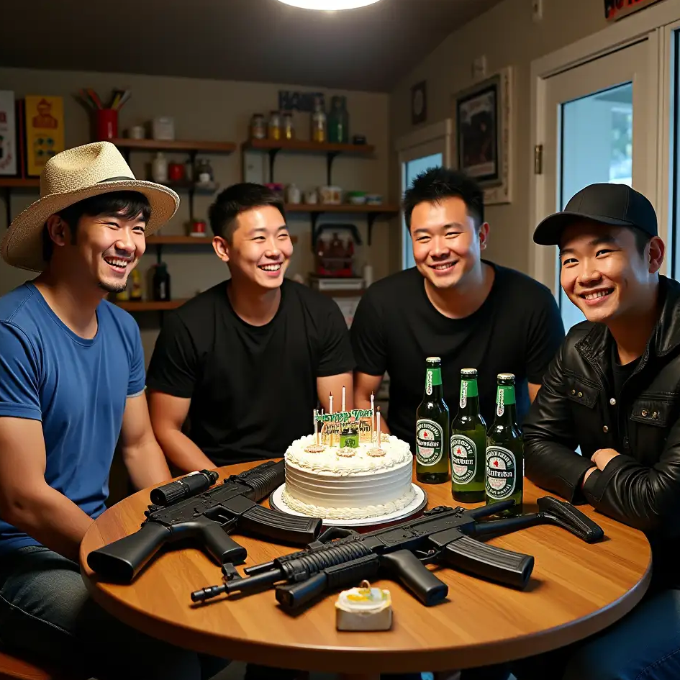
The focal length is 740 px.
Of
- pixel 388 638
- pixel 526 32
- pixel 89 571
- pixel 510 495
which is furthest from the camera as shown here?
pixel 526 32

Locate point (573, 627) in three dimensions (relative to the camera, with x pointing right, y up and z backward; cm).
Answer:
(36, -44, -114)

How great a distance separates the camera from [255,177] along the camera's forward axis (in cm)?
497

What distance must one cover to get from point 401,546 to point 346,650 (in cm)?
30

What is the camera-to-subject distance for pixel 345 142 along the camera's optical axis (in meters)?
5.14

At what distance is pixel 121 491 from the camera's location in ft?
11.1

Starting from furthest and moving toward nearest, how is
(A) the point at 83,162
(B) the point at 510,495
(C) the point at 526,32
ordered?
(C) the point at 526,32 > (A) the point at 83,162 > (B) the point at 510,495

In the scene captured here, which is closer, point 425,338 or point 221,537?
point 221,537

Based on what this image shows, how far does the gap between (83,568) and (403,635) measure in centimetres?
62

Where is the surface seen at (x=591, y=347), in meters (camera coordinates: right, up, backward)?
(0.62, -0.02, -1.82)

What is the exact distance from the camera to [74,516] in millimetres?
1673

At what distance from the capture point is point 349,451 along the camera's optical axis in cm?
162

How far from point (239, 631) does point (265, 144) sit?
13.2ft

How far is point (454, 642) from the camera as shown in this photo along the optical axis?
108cm

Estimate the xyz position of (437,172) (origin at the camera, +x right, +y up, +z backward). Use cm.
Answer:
(32, 56, -248)

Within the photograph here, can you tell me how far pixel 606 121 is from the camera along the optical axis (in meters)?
3.16

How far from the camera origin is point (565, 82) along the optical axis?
3.31 metres

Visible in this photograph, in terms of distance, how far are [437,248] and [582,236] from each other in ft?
2.39

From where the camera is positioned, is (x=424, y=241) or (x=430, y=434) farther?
(x=424, y=241)

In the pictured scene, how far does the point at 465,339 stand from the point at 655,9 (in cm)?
146

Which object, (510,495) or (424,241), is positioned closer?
(510,495)

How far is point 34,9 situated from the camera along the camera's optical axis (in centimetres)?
360

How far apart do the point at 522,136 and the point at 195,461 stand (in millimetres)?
2350
